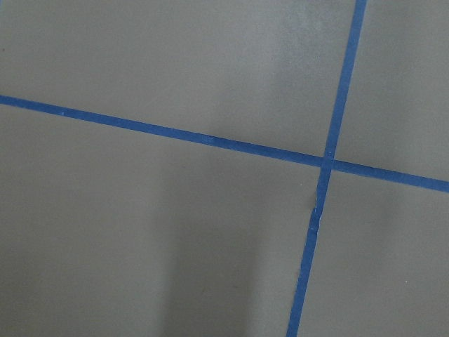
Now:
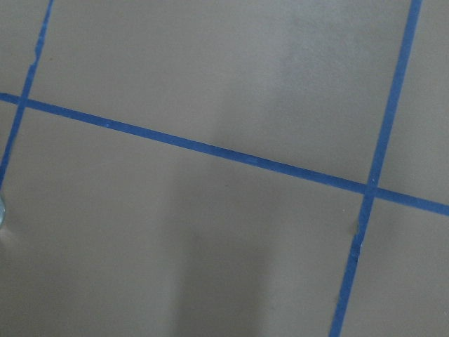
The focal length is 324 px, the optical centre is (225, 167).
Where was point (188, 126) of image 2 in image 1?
[143, 109]
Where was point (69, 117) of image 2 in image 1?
[25, 106]
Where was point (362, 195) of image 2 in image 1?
[319, 168]
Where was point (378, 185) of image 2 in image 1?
[335, 157]
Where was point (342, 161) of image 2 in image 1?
[298, 135]
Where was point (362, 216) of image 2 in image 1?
[320, 189]
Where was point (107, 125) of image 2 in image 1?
[63, 112]
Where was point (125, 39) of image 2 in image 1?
[76, 24]
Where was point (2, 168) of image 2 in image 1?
out of view
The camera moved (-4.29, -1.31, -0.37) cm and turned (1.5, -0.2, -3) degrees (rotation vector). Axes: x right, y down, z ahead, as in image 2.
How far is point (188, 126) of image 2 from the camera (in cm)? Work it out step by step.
Match in image 1: (143, 109)
Lens distortion: small
With the camera's turn undone = (143, 109) rotated by (-1.5, 0.2, 3) degrees = (147, 114)
Disparity in x = 147 − 188 = -41 px
Pixels from centre = 147 − 225 = -78 px
Depth = (focal length × move right − pixels from centre × move ahead) ÷ disparity = (324 × (-4.29) − (-78) × (-0.37)) ÷ (-41) = (-1389.96 − 28.86) ÷ (-41) = -1418.82 ÷ (-41) = 34.6 cm
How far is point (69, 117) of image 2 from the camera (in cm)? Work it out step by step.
Match in image 1: (25, 106)
Lens distortion: small
With the camera's turn undone = (25, 106) rotated by (-1.5, 0.2, 3) degrees = (31, 105)
Disparity in x = 31 − 69 = -38 px
Pixels from centre = 31 − 225 = -194 px
Depth = (focal length × move right − pixels from centre × move ahead) ÷ disparity = (324 × (-4.29) − (-194) × (-0.37)) ÷ (-38) = (-1389.96 − 71.78) ÷ (-38) = -1461.74 ÷ (-38) = 38.5 cm
